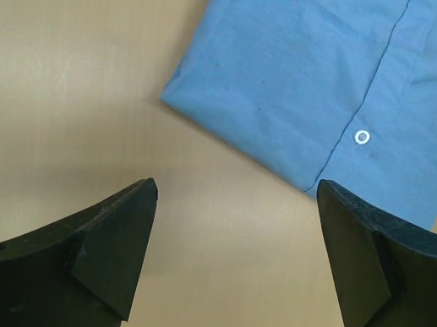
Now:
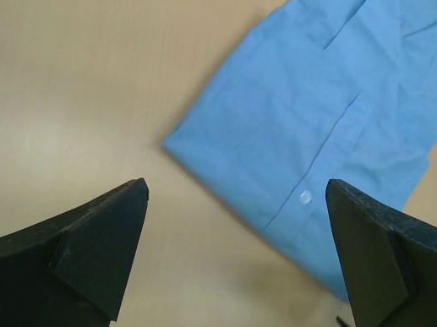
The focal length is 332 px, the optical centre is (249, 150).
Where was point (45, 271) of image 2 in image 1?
on the gripper
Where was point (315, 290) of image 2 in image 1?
hidden
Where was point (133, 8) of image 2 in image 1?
out of view
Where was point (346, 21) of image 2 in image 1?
out of view
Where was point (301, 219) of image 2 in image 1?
[357, 165]
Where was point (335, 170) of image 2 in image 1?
[399, 92]
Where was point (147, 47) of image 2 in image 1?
out of view
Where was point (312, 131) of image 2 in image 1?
[365, 41]
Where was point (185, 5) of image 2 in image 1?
out of view
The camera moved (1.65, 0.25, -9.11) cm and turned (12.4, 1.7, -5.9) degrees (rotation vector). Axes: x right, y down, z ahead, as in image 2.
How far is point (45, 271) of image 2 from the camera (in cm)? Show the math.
In image 1: it moves with the camera, so can't triangulate
Estimated depth ≈ 7.6 cm
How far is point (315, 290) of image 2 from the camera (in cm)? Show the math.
In image 1: hidden, so can't triangulate
Estimated depth ≈ 34.6 cm
